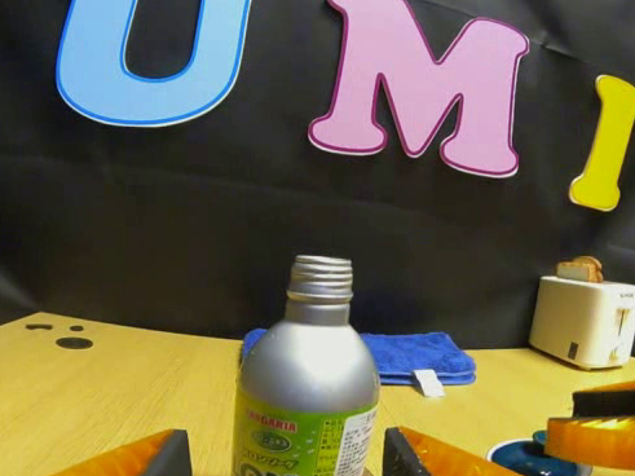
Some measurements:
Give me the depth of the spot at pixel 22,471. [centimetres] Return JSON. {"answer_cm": 18.6}
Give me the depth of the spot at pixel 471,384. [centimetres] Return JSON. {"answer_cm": 49.5}
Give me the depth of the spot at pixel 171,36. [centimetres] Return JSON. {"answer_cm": 49.4}
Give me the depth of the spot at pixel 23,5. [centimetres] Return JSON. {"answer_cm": 43.4}
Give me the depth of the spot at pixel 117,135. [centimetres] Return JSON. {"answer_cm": 51.1}
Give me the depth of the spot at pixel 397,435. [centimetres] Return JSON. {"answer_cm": 13.5}
